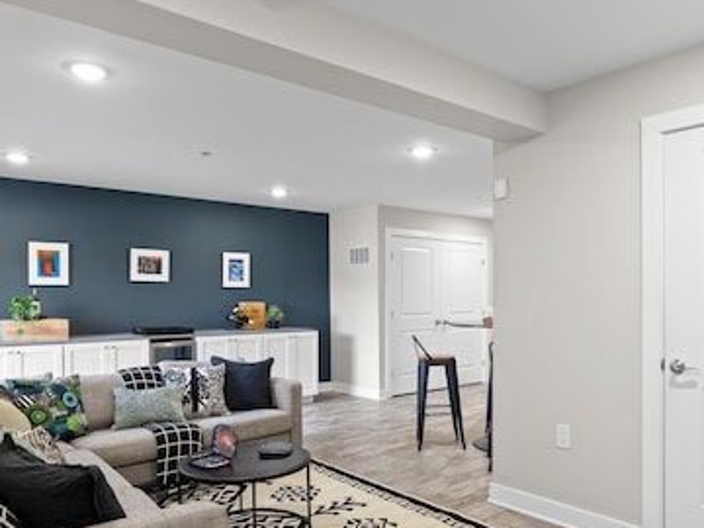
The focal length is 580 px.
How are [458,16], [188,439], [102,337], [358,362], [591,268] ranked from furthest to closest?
1. [358,362]
2. [102,337]
3. [188,439]
4. [591,268]
5. [458,16]

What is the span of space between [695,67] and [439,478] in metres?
2.86

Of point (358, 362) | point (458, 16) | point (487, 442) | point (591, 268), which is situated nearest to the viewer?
point (458, 16)

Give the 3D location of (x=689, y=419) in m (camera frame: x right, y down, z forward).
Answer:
(1.55, 0.72, 2.55)

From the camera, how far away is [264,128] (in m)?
3.92

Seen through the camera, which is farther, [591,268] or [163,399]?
[163,399]

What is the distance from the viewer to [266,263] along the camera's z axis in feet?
23.7

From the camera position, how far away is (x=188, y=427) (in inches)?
149

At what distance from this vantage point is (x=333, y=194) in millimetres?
6404

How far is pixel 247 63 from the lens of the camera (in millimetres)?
2291

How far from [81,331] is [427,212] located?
4322 mm

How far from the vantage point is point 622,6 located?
2285 millimetres

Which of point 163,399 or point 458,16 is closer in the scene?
point 458,16

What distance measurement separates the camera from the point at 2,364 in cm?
490

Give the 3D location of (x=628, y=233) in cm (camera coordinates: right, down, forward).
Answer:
(137, -15, 281)

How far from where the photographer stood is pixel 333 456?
448 cm

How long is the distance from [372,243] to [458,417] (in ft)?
9.38

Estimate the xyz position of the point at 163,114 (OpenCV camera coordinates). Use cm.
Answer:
(-116, -92, 368)

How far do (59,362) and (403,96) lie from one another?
4.09 metres

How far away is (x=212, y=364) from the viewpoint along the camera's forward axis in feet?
14.8

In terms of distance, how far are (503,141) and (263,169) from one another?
7.82 feet

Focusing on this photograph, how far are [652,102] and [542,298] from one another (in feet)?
3.68

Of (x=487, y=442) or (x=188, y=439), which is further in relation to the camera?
(x=487, y=442)
